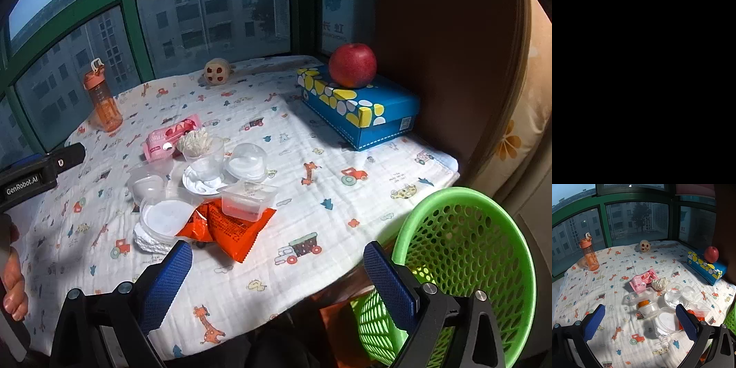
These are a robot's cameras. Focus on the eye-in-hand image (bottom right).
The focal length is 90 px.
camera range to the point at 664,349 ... 175 mm
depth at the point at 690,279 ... 391 mm
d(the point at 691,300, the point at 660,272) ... 215 mm
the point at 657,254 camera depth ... 588 mm
